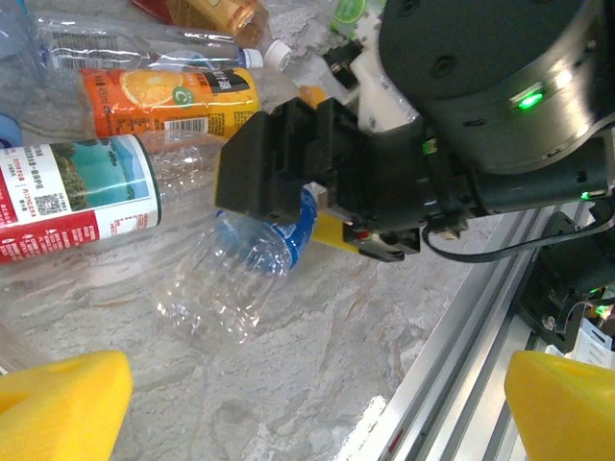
front-most of the point at x=545, y=190, the orange-label bottle seen at x=168, y=99 ... The point at x=545, y=190.
the red-and-teal-label bottle seen at x=76, y=192 depth (from camera) ... 20.5 cm.
the point at x=95, y=106 distance from lens ... 24.4 cm.
sensor-to-point at x=140, y=308 distance ... 24.2 cm.
the point at x=116, y=404 vs the point at x=150, y=109 farther ... The point at x=150, y=109.
